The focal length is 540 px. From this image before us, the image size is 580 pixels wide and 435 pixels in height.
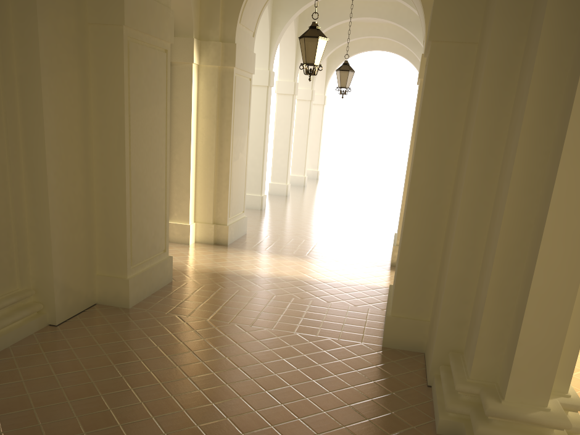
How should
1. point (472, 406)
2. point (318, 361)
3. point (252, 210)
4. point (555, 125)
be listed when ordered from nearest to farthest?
point (555, 125)
point (472, 406)
point (318, 361)
point (252, 210)

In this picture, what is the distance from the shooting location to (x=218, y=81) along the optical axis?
37.2ft

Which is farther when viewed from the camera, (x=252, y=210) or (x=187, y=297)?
(x=252, y=210)

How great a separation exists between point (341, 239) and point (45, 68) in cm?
847

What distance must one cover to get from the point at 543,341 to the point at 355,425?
179 centimetres

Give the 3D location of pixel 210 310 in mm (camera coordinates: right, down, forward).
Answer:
(-1135, 1316, 7616)

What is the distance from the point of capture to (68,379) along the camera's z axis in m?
5.25

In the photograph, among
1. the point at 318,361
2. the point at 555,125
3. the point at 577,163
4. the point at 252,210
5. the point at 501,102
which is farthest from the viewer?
the point at 252,210

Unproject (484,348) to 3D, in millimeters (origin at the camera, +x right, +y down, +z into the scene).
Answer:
(1772, 1181, 4812)

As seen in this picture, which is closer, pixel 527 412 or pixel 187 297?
pixel 527 412

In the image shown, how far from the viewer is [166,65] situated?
820 cm

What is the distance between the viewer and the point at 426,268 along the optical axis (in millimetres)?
6568

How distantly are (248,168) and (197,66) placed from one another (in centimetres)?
586

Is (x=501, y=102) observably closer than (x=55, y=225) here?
Yes

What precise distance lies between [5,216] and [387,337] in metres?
4.73

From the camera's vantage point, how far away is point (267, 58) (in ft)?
53.4

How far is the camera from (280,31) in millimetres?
16144

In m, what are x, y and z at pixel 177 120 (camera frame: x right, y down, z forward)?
(-2.25, -1.91, 11.21)

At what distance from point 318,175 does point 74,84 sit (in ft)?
71.3

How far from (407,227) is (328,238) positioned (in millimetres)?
6876

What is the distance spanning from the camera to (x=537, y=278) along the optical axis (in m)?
4.31

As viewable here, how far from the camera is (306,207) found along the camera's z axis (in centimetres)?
1833

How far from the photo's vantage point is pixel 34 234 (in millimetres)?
6432
